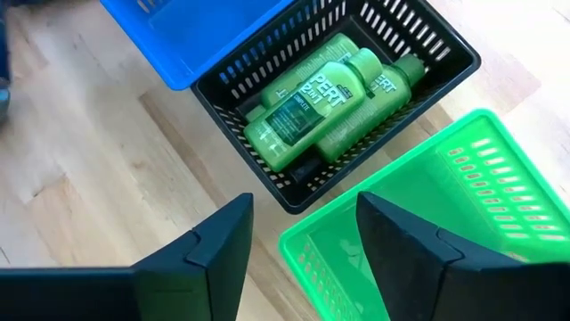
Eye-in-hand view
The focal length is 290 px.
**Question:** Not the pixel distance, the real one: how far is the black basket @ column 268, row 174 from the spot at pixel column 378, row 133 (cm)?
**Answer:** 7.9cm

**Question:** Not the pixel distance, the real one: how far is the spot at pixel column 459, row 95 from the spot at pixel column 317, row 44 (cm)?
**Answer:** 12.1cm

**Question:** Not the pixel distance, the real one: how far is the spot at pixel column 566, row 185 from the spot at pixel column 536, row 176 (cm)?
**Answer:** 8.2cm

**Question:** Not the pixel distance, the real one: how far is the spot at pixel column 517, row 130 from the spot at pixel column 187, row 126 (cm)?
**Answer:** 26.4cm

